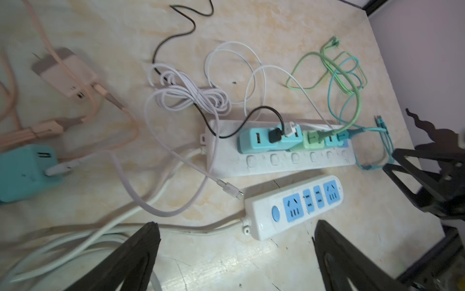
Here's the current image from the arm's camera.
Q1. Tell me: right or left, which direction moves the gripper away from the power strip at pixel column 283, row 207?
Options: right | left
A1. left

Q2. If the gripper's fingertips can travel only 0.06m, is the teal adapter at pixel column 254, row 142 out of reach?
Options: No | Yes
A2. Yes

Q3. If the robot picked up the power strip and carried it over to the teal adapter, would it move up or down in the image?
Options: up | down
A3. up

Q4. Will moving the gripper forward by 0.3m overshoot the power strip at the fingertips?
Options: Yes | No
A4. Yes

